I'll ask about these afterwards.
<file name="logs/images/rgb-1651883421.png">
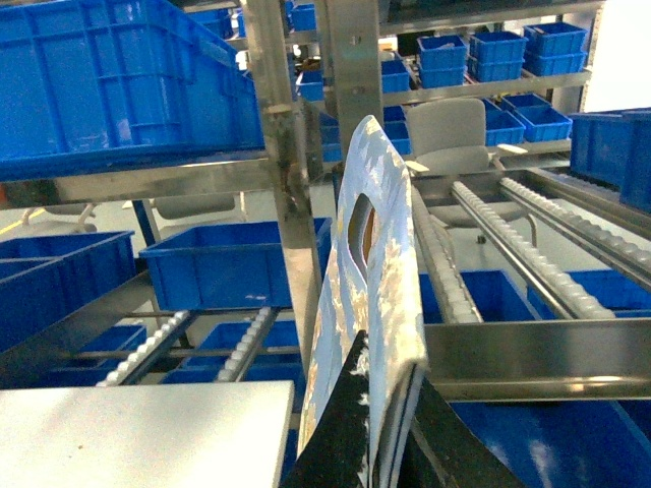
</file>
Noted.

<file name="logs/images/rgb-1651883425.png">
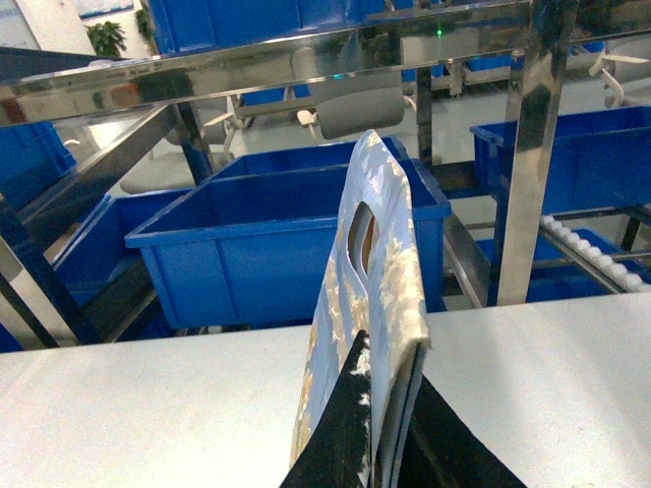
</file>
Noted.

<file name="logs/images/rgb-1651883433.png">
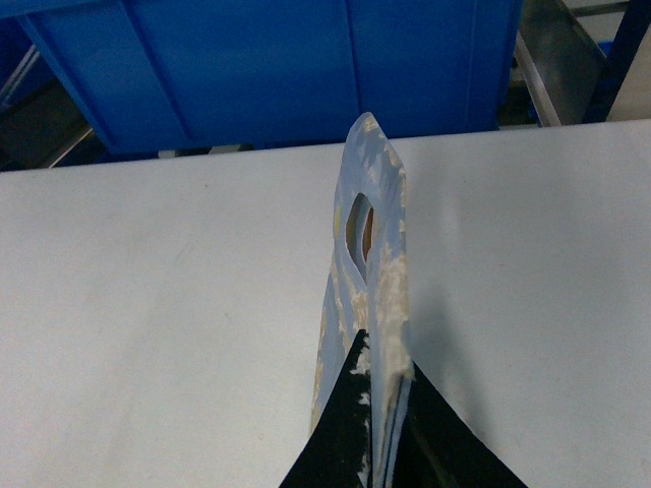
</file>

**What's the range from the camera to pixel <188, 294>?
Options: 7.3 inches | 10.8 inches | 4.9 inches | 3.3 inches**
10.8 inches

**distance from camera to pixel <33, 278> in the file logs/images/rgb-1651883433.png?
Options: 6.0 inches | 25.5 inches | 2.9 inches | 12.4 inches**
12.4 inches

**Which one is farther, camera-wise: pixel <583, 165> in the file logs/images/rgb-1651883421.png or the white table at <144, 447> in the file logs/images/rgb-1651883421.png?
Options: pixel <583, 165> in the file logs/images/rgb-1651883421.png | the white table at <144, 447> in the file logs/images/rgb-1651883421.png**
pixel <583, 165> in the file logs/images/rgb-1651883421.png

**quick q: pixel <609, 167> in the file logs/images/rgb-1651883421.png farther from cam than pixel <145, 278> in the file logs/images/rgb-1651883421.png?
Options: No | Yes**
No

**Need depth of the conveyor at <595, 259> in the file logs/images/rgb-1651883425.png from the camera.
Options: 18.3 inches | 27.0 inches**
27.0 inches

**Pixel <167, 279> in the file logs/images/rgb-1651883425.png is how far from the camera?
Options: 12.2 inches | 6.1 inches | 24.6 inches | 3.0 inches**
24.6 inches

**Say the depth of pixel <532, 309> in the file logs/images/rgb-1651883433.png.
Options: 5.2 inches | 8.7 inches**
8.7 inches

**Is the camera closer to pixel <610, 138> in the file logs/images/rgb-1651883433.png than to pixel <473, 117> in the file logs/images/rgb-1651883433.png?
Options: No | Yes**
Yes

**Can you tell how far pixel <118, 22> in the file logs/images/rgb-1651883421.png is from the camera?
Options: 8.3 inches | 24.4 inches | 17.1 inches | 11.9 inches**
17.1 inches

